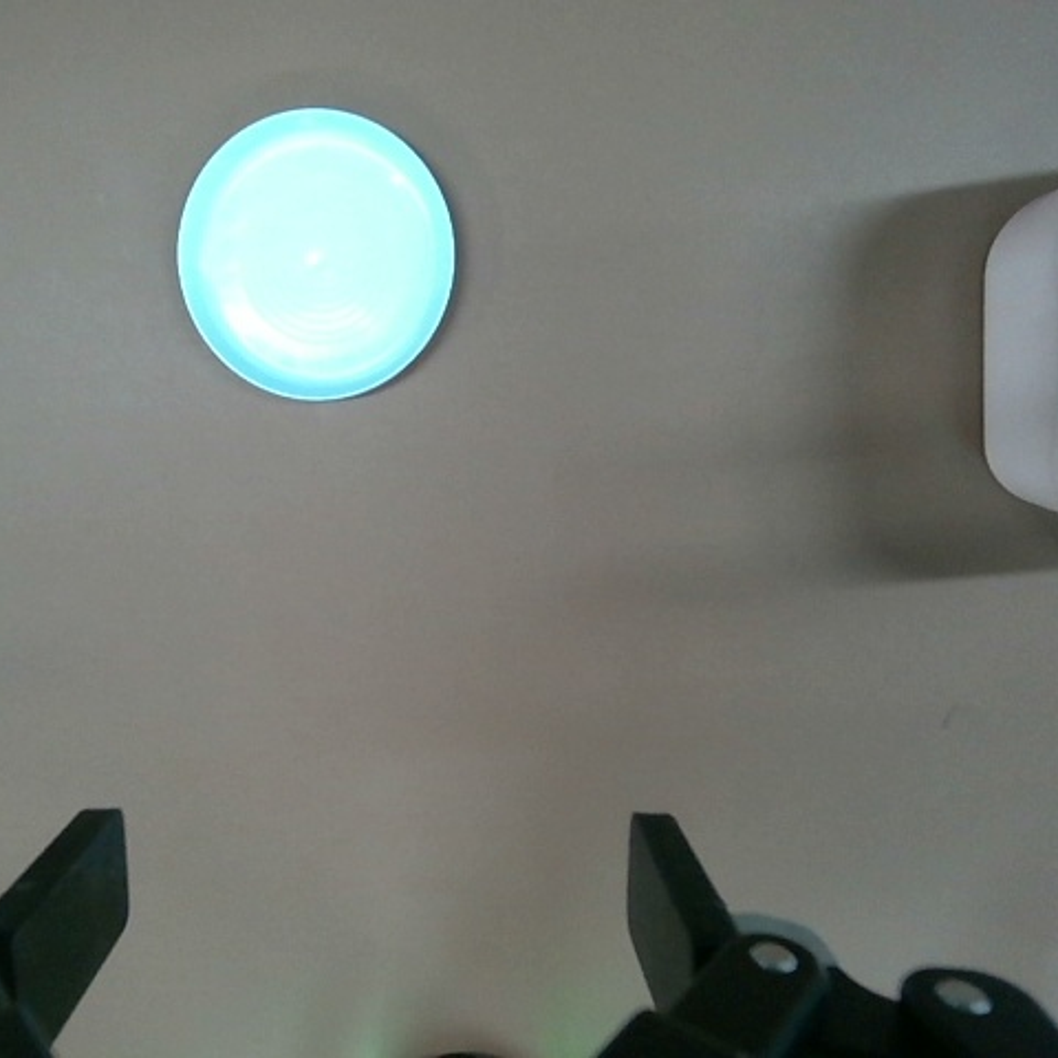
Not the length, the width: how wide is the blue plate at [318, 254] in centimeters?
18.4

What distance separates the blue plate at [318, 254] from the camera in centimeters?
57.5

